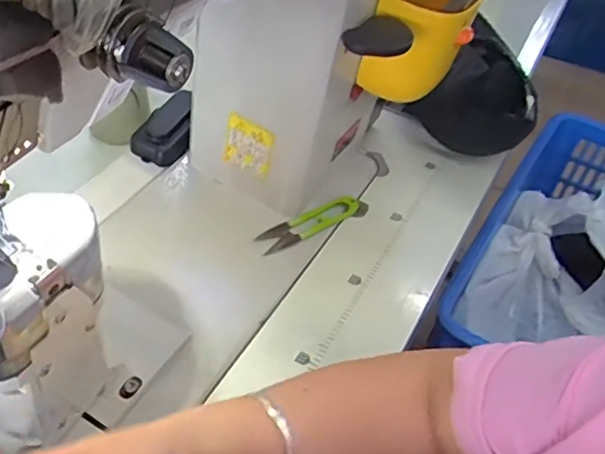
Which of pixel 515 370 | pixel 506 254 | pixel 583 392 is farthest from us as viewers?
pixel 506 254

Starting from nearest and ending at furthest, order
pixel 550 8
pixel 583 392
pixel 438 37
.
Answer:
pixel 583 392 → pixel 438 37 → pixel 550 8

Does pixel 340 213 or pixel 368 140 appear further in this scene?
pixel 368 140

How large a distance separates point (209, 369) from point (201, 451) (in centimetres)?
14.2

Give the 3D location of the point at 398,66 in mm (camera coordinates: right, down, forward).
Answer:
(79, -133, 490)

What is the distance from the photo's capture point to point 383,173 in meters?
0.66

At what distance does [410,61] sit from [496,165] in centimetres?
24.1

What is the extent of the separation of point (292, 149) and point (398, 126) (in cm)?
14.8

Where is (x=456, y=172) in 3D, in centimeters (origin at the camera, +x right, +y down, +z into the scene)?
(17.1, -6.0, 65.9)

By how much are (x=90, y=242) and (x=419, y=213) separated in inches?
14.75

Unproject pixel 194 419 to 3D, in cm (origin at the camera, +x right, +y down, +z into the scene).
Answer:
(-6.2, 11.2, 34.5)

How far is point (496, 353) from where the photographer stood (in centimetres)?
38.3

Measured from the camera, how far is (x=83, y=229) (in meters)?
0.33

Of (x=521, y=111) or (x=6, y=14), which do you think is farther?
(x=521, y=111)

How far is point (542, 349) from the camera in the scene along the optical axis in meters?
0.36

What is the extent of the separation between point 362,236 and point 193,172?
0.597 ft

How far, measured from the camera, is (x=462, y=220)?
1.971 ft

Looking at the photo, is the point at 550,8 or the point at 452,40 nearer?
the point at 452,40

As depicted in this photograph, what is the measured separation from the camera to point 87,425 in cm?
41.7

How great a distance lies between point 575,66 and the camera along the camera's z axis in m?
1.89

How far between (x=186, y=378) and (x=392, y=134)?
38.1 centimetres

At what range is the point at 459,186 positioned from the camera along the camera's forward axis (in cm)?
63.9

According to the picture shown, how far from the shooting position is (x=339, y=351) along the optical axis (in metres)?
0.53
